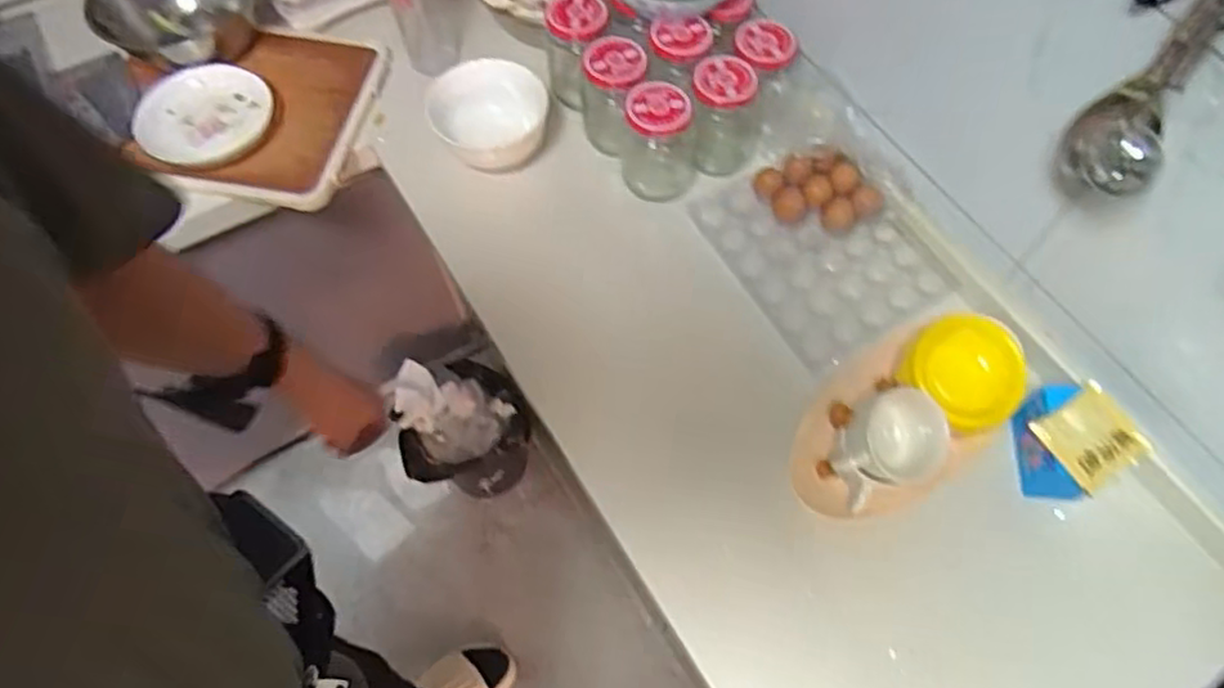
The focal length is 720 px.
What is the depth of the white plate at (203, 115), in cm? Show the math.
Edge pixels: (133, 115), (274, 115)
Physical size ≈ 19.1 cm
Size in the image = 274 - 133 = 141 px
Distance from the camera = focal length × physical size / size in the image = 720 × 19.1 / 141 = 97.5 cm
